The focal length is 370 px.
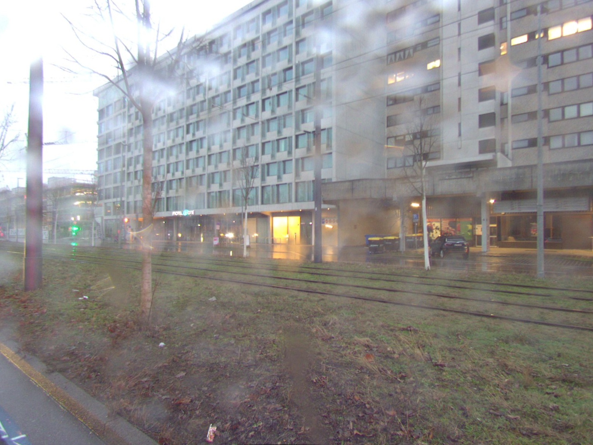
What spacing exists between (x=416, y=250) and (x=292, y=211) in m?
16.4

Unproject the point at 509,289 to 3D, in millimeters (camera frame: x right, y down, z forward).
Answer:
(5202, 1594, 9277)

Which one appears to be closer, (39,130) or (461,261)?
(39,130)

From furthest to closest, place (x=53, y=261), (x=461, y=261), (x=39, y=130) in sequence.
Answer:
(x=461, y=261)
(x=53, y=261)
(x=39, y=130)

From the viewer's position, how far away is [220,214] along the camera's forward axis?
53.3m

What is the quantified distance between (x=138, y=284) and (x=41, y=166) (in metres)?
3.63

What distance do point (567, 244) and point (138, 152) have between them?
217 ft

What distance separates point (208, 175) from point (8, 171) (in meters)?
43.7

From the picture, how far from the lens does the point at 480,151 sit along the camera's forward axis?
40.5 m

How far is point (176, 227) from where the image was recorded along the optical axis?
64308 millimetres

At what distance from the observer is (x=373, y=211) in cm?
4677

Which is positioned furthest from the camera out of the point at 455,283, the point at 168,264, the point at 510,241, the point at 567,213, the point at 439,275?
the point at 510,241

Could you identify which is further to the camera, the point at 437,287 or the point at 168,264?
the point at 168,264

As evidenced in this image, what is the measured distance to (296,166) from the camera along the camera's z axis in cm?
4469

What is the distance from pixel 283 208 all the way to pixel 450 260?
23.6 meters

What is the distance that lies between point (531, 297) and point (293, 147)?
126ft

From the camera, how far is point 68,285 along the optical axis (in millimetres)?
9442

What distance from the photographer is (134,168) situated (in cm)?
7036

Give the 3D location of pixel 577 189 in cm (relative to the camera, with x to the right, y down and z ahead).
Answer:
(2395, -273, 3253)

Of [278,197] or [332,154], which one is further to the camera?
[278,197]

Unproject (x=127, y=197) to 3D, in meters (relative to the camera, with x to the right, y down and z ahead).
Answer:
(-33.60, -4.78, 71.96)

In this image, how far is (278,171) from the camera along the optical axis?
4664cm

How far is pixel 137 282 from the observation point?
10231 mm
